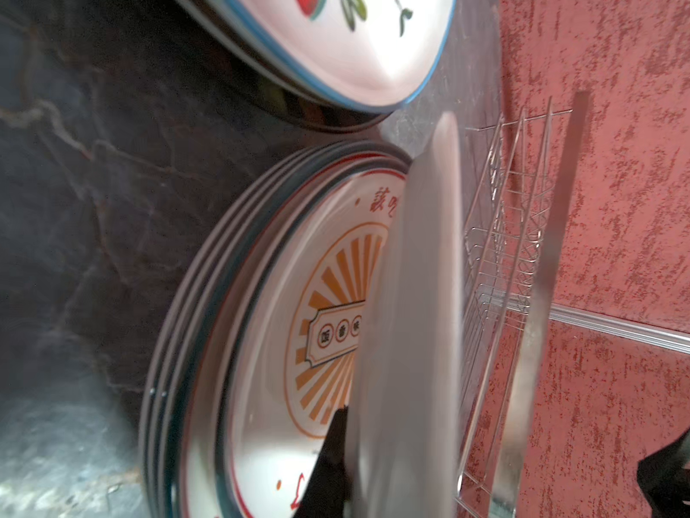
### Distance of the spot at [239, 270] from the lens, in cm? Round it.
approx. 9 cm

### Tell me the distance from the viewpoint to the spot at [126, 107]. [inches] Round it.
approx. 3 in

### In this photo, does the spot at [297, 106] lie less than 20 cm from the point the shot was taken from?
yes

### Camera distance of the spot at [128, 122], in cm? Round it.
approx. 9 cm

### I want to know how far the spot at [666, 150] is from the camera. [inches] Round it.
approx. 16 in

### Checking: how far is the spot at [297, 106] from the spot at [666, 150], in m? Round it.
approx. 0.58 m

